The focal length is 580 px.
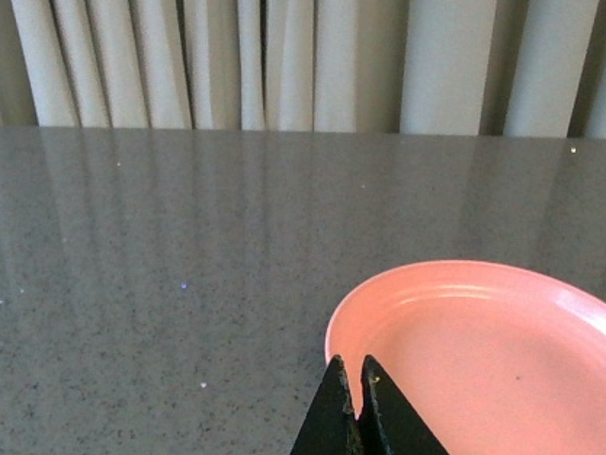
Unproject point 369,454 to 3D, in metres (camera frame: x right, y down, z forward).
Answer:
(0.009, 0.031, 0.079)

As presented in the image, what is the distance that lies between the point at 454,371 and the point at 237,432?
137 mm

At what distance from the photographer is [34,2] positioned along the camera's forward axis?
64.5 cm

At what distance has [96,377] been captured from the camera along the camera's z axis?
1.131 ft

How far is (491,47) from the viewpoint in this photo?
0.684 meters

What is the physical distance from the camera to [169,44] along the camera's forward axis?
0.672 m

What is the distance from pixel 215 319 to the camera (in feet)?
1.305

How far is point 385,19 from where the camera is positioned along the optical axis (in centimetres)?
67.7

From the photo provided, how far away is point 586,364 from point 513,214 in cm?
21.8

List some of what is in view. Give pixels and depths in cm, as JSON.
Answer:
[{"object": "plate", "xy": [580, 381], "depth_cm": 34.5}]

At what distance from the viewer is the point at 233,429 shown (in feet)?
1.024

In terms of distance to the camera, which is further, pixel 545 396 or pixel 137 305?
pixel 137 305

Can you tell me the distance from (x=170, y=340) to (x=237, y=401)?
72 mm

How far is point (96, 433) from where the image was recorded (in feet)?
1.007

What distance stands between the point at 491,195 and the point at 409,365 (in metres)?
0.289

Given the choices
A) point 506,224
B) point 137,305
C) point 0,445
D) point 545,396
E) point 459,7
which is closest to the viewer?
point 0,445

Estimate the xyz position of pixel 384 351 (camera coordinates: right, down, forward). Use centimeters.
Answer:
(5.1, 7.8, 36.3)

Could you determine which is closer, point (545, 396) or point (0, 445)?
point (0, 445)
